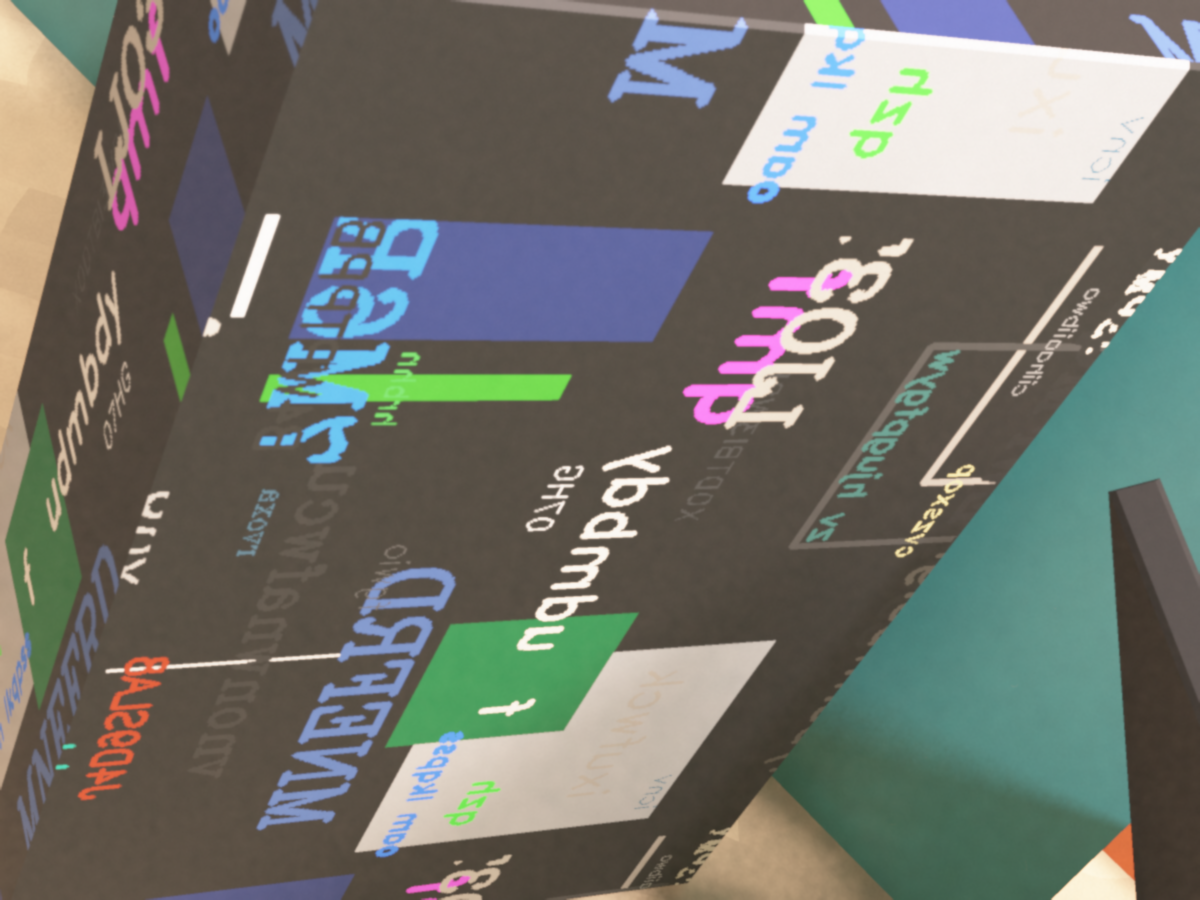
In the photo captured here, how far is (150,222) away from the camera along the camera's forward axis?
0.28m

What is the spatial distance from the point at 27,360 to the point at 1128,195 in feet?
0.58

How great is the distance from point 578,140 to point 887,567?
0.14 metres

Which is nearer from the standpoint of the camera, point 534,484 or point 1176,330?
point 534,484

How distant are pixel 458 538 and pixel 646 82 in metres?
0.09

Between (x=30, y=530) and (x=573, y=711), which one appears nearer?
(x=30, y=530)

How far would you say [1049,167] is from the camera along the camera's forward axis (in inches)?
11.47

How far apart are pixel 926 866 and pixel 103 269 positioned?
0.797ft

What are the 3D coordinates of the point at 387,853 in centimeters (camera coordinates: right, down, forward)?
(-4.0, 7.6, 39.2)

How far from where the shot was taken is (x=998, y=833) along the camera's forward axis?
441 mm

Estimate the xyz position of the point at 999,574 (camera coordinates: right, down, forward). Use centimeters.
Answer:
(7.9, 2.5, 41.5)

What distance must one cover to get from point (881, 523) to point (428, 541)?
84 millimetres

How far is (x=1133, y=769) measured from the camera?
0.38 metres

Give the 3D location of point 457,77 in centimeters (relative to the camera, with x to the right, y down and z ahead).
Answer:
(-1.6, -4.3, 24.1)

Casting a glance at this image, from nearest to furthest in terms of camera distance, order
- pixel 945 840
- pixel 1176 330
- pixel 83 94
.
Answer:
pixel 1176 330, pixel 945 840, pixel 83 94

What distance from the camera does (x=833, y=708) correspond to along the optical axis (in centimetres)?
45.9

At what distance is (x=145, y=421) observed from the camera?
0.28 meters

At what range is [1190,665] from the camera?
297 mm

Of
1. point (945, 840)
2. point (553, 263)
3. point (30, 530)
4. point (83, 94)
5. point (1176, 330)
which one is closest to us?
point (553, 263)

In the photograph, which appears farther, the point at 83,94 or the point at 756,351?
the point at 83,94

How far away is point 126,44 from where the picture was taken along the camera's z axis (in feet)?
0.95

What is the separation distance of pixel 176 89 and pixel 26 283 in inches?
9.41

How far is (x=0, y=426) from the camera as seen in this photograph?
1.522ft
